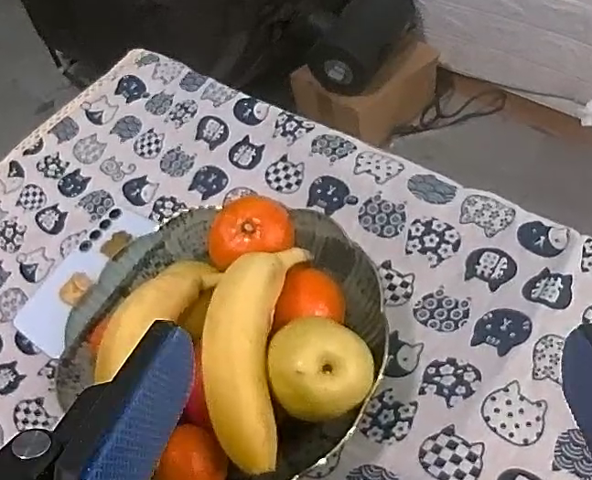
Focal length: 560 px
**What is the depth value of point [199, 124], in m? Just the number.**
0.567

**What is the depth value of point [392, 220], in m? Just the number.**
0.439

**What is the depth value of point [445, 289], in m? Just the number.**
0.400

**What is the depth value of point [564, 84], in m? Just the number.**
0.870

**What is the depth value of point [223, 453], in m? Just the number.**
0.316

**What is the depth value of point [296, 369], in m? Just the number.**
0.295

